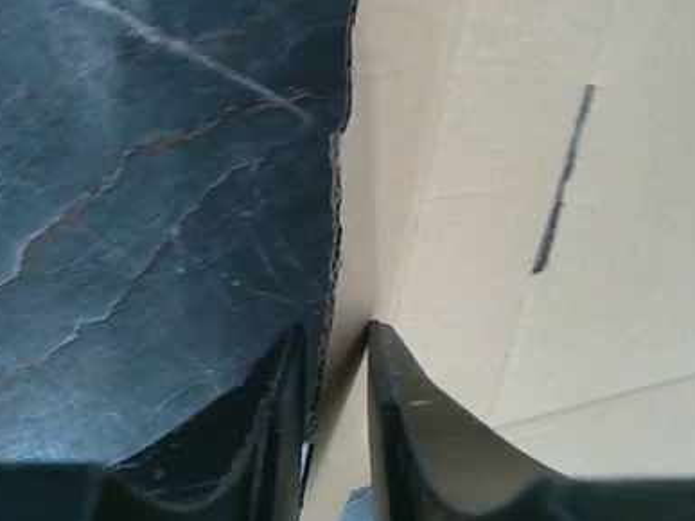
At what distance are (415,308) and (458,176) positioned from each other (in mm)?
40

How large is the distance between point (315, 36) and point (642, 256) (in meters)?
0.16

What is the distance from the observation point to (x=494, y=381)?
0.24m

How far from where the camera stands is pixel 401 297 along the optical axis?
7.88 inches

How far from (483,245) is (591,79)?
2.23 inches

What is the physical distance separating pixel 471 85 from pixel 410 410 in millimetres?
110

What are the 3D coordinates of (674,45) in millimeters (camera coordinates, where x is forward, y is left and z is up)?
(213, -100, 66)

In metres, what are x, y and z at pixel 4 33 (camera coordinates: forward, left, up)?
(0.122, 0.061, 0.040)

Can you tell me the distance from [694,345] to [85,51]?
27.1 centimetres

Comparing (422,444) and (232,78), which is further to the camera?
(232,78)

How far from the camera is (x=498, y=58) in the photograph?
181 mm

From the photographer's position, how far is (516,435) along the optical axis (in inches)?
10.20

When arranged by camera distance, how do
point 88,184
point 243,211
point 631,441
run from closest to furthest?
1. point 88,184
2. point 243,211
3. point 631,441

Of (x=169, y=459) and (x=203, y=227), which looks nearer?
(x=169, y=459)

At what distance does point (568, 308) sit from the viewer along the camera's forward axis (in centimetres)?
24.2

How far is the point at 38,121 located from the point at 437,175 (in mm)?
99

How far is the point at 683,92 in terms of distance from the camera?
0.739 ft

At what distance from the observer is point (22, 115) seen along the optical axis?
130 mm

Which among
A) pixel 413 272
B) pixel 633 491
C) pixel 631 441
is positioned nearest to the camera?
pixel 633 491

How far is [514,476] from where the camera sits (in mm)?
73

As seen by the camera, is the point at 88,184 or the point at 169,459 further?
the point at 88,184

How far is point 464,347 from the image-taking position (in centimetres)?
22.4

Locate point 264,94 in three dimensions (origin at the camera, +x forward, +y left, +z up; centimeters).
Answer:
(15.3, 1.8, 3.6)
